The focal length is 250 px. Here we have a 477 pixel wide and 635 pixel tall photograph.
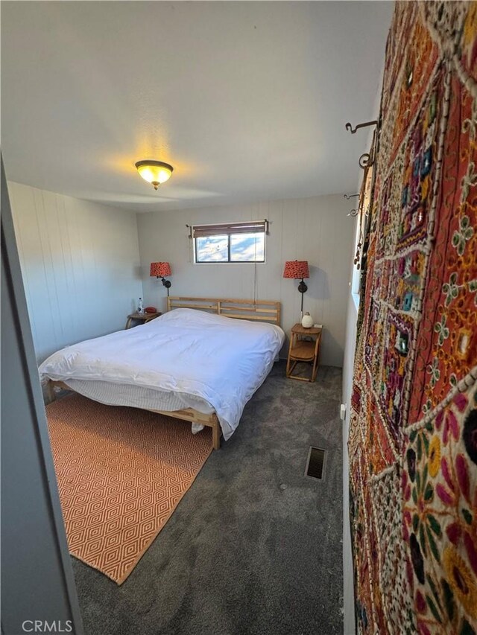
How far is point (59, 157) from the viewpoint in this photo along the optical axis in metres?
2.17

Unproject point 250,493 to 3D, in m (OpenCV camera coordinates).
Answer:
(0.08, 1.18, 1.68)

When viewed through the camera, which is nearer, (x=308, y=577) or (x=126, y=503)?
(x=308, y=577)

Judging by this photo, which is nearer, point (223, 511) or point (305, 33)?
point (305, 33)

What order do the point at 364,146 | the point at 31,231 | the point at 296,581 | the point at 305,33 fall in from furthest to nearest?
the point at 31,231
the point at 364,146
the point at 296,581
the point at 305,33

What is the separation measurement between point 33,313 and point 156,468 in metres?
2.58

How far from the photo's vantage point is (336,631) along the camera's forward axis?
1053mm

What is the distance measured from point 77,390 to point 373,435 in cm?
263

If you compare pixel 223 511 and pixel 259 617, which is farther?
pixel 223 511

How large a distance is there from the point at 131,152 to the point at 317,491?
2.91 metres

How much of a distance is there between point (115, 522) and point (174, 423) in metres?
0.94

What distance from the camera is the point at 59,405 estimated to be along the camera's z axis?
2691 mm

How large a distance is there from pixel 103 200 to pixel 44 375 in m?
2.58

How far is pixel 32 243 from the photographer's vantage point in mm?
3070

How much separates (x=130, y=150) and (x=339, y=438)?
9.78 ft

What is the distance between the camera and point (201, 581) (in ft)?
4.00

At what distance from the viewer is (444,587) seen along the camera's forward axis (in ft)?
0.76

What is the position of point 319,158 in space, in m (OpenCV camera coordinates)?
(0.70, -1.39, 2.18)

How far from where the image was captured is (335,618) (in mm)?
1090

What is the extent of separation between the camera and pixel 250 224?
378cm

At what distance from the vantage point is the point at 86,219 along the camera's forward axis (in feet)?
12.1

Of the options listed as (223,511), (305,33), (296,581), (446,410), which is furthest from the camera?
(223,511)

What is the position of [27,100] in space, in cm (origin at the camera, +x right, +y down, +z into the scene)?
(-120, -123, 142)
